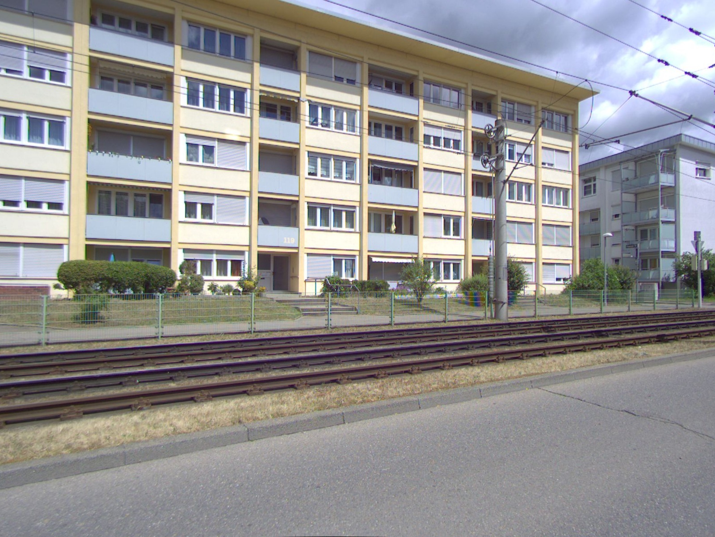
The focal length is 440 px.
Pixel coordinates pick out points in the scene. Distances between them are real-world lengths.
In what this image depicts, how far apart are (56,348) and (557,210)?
31.8 metres

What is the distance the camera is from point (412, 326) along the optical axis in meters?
13.9

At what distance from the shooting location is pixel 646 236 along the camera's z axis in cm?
4136

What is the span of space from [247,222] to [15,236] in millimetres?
9658

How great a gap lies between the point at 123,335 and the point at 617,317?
57.1ft

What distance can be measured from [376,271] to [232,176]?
9840 millimetres

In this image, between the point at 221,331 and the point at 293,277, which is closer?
the point at 221,331

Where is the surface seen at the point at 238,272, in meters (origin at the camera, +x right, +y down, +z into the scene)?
(-5.98, 0.19, 21.75)

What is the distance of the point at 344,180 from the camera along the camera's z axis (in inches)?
962

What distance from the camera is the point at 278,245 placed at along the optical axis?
73.4ft

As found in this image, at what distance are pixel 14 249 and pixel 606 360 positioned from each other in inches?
818

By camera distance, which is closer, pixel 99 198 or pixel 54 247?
pixel 54 247

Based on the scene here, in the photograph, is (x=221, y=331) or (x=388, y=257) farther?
(x=388, y=257)

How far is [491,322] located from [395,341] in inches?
241

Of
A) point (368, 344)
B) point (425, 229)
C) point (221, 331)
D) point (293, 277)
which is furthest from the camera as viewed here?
point (425, 229)

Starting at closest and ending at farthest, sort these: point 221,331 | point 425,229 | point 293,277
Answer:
point 221,331 < point 293,277 < point 425,229

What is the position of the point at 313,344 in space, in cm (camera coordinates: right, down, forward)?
(-104, 169, 1017)

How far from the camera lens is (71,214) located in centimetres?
1802

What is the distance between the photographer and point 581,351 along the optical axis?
9.27m

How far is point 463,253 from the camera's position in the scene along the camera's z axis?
92.4 ft

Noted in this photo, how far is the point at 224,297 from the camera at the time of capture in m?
17.9

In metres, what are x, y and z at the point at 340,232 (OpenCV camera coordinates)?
(-0.94, -1.93, 24.23)

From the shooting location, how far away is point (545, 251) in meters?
31.8
